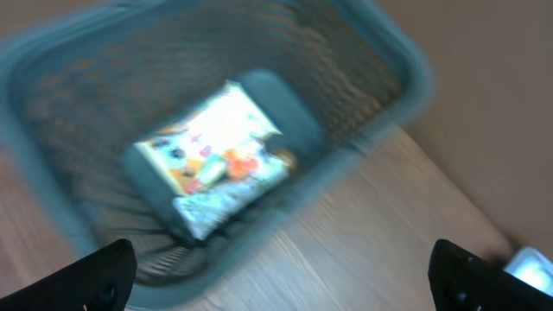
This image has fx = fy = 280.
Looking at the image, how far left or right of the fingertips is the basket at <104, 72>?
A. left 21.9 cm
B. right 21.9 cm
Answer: A
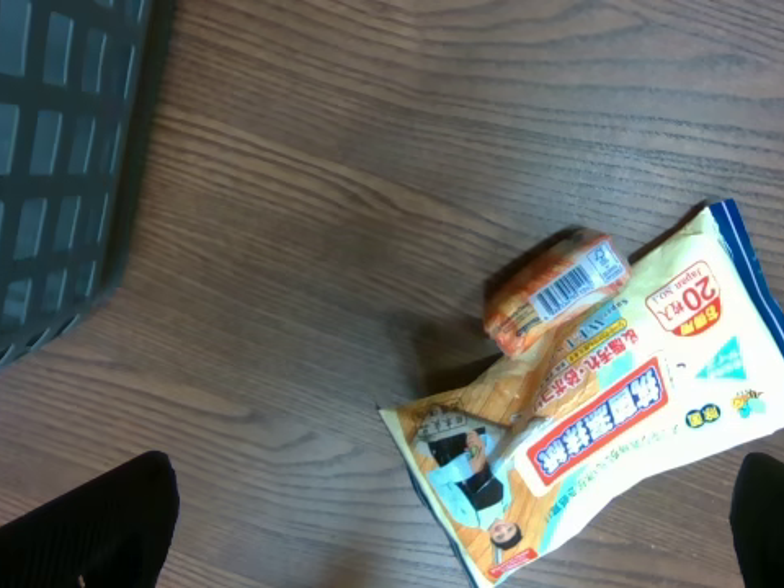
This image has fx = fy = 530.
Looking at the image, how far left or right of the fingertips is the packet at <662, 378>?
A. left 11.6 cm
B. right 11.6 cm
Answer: B
